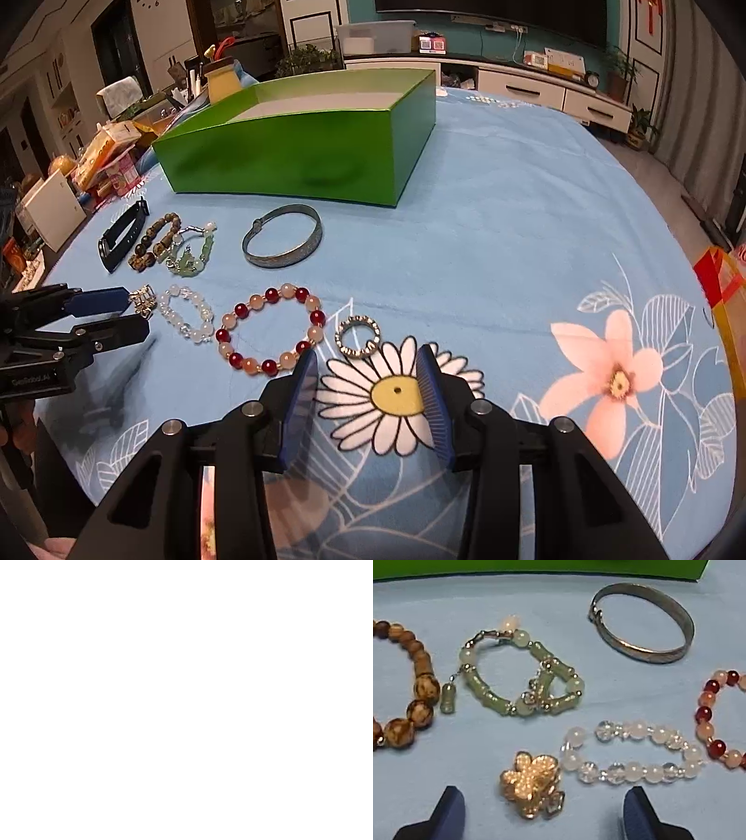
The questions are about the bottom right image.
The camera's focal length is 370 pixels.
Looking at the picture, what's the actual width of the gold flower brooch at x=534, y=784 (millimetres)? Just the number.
21

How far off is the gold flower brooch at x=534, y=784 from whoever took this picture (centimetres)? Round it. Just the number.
12

